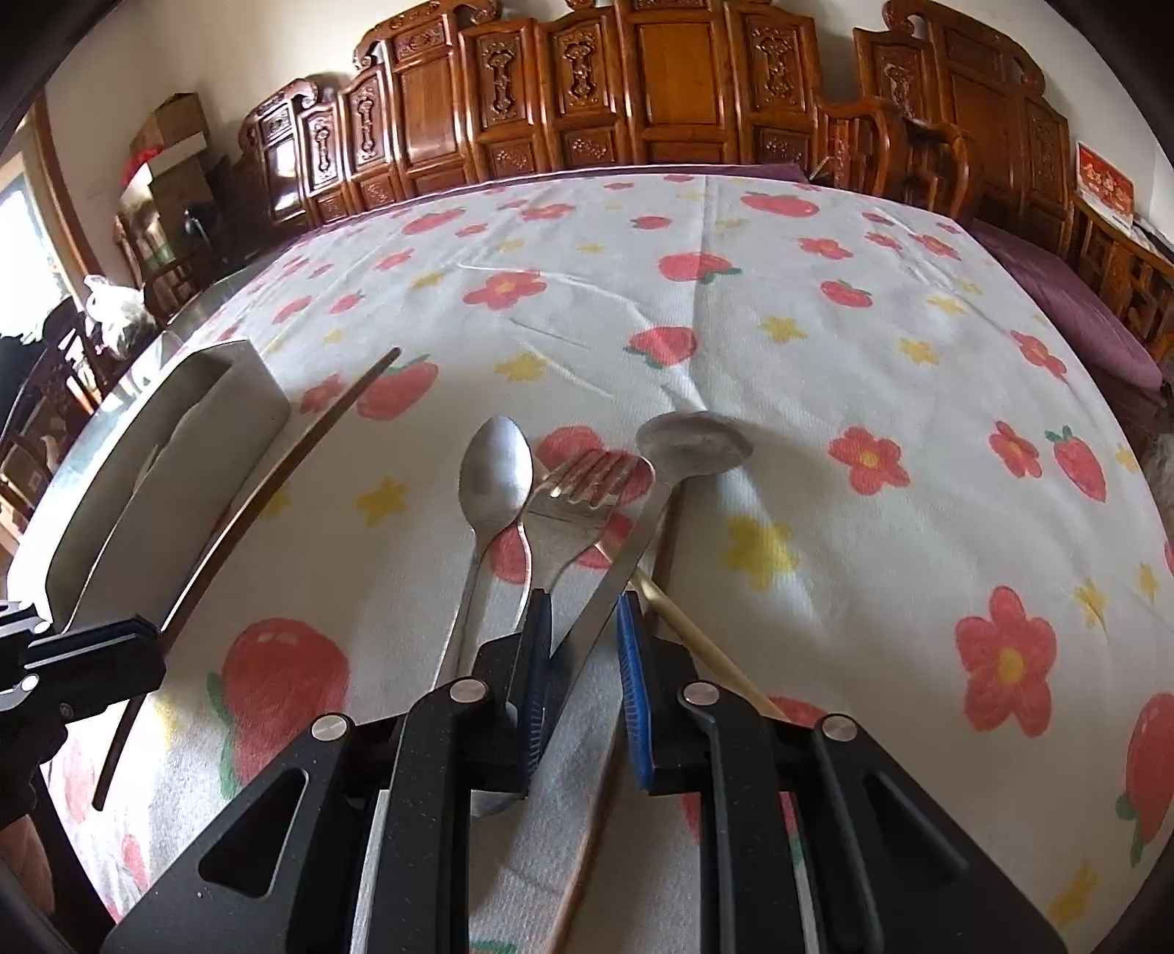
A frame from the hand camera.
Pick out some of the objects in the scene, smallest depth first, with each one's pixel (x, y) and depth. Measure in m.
1. wooden chopstick: [728, 674]; 0.117 m
2. metal fork: [569, 511]; 0.150 m
3. metal spoon: [496, 476]; 0.161 m
4. metal spoon: [679, 447]; 0.163 m
5. purple seat cushion: [789, 172]; 0.731 m

